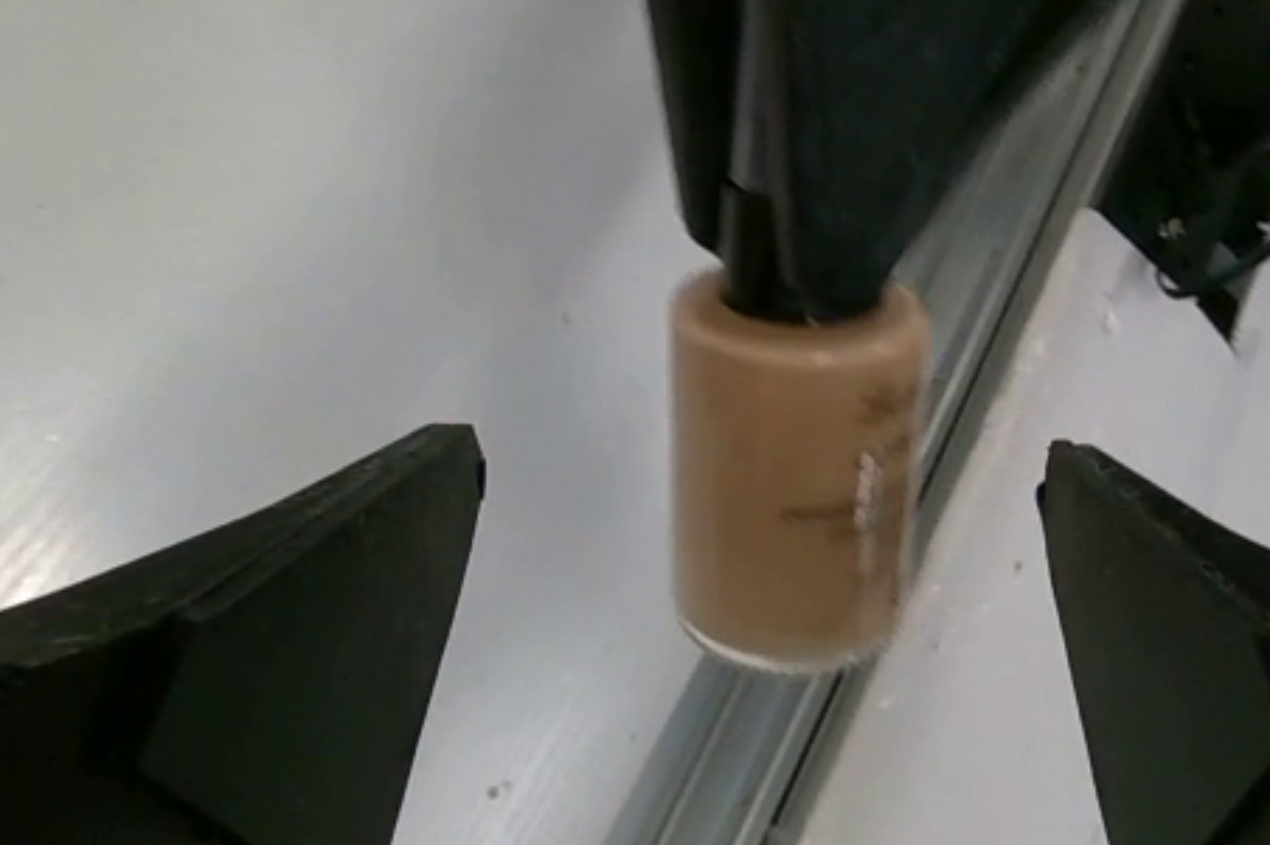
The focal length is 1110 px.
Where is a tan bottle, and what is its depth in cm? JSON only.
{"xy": [793, 414], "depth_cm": 14.8}
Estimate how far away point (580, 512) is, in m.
0.39
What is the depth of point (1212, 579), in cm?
9.4
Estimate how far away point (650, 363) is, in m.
0.41
